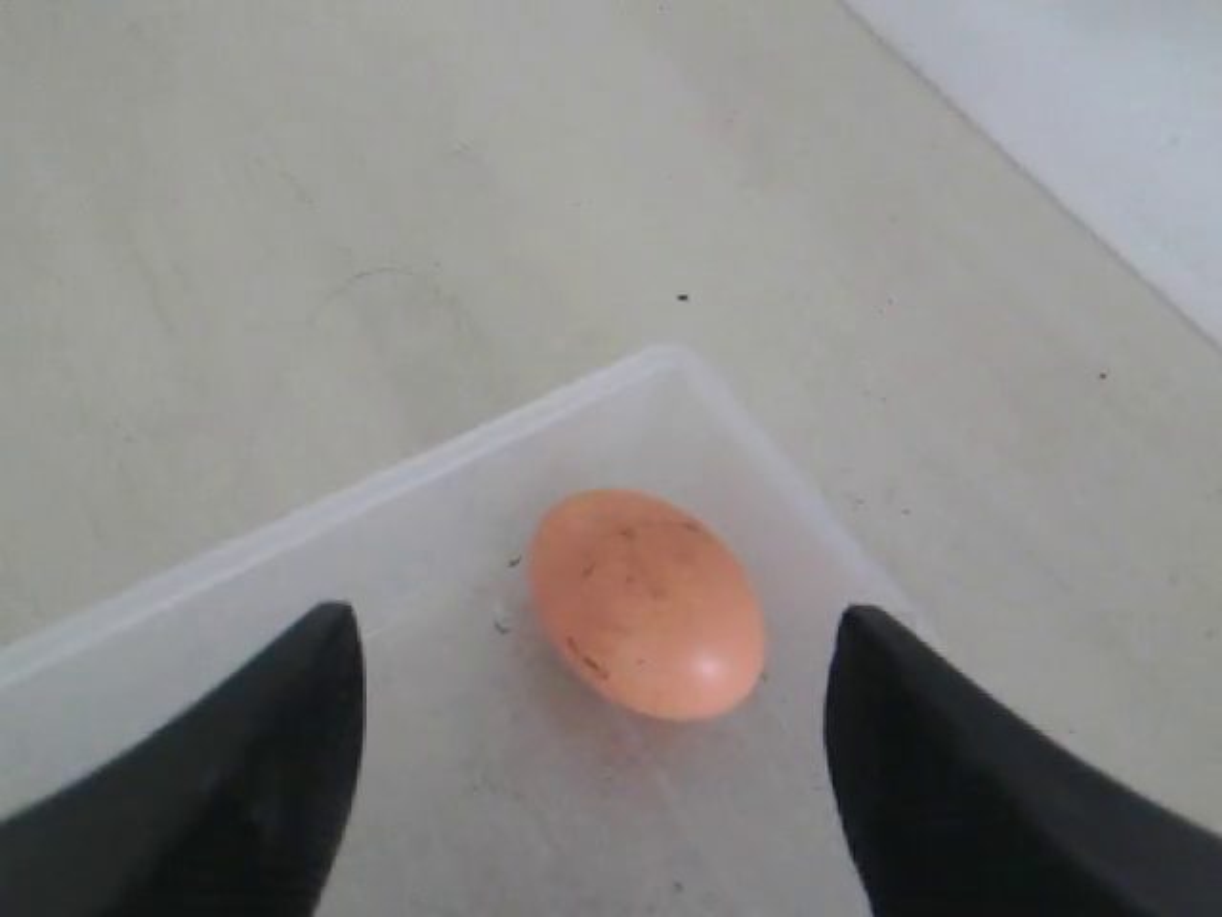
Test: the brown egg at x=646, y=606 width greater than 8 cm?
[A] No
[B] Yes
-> A
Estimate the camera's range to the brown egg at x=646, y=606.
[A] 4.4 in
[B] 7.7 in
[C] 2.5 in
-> B
